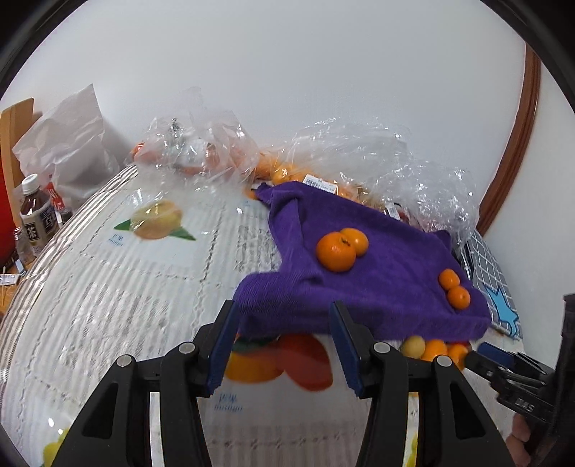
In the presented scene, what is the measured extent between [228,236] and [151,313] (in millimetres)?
117

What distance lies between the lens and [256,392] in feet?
0.390

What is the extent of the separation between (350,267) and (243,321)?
152 mm

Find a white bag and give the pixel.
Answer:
(67,143)

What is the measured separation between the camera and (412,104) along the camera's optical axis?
36.2cm

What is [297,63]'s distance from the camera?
31.0 cm

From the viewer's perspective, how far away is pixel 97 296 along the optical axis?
121mm

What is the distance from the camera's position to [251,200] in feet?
0.992

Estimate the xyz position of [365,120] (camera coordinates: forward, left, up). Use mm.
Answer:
(394, -174, 274)

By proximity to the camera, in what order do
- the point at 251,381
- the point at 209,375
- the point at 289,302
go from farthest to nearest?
the point at 289,302 > the point at 251,381 > the point at 209,375

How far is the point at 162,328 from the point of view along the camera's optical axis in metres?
0.130

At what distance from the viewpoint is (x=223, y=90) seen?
333 mm

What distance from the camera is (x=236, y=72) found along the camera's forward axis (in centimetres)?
31.2

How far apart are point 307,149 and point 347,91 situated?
16.4 centimetres

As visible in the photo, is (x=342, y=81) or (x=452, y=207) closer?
(x=342, y=81)

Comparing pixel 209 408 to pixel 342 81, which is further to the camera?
pixel 342 81

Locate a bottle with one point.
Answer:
(36, 220)

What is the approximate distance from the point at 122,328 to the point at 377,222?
36.8 cm

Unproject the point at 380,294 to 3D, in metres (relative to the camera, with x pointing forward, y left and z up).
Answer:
(0.231, -0.109, -0.052)

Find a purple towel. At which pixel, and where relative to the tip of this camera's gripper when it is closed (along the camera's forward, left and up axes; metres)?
(377, 266), offset (0.142, -0.122, 0.012)
